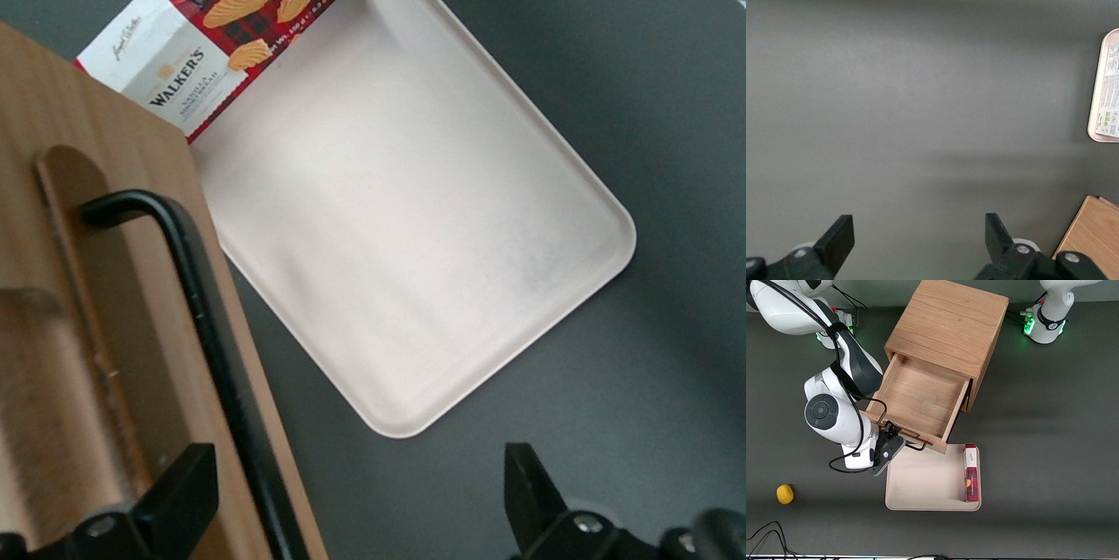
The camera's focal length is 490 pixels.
Along the viewing direction, how far away is the point at (25, 477)? (Unit: meters) Return JSON.
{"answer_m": 0.13}
Give the depth of the point at (207, 99) relative to the camera. (Unit: meters) Return JSON.
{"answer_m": 0.40}
Less than 0.65 m between the lens and the point at (434, 277)? Return JSON.
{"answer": true}
In this picture, how far from the camera is the point at (490, 368)? (Unit: meters) Return JSON.
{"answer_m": 0.40}
Is the point at (501, 425) in front of the point at (59, 430), as seen from the camera? Return JSON.
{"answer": false}
Work out how far the point at (365, 304) is from the camera's viewpoint. (Unit: meters) Return JSON.
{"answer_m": 0.41}
